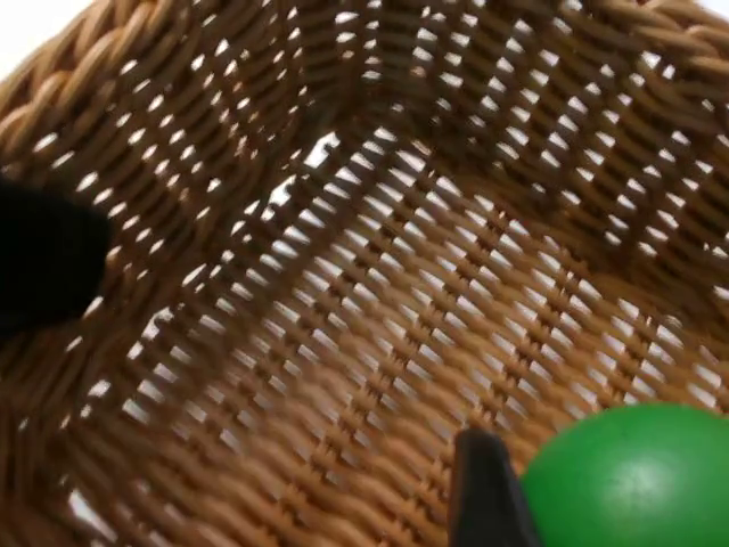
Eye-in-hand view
Tell me whether point x=531, y=489 is closer to the camera than point x=726, y=374. Write 1 for yes and 0 for no.
1
I want to know how far point x=525, y=529 is from point x=493, y=471. I need it in centimetres.
1.4
Compute the depth difference, point x=728, y=288 minus point x=493, y=471. I need it in centimetres.
11.3
